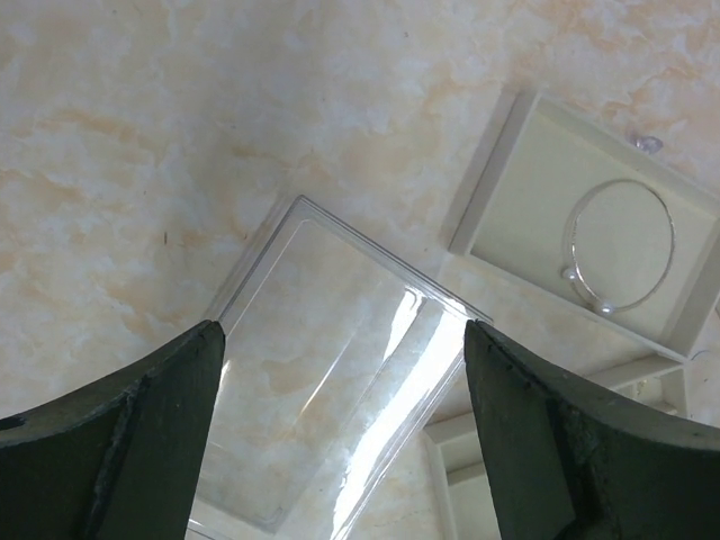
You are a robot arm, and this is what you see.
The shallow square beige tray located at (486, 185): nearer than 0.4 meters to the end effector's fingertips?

yes

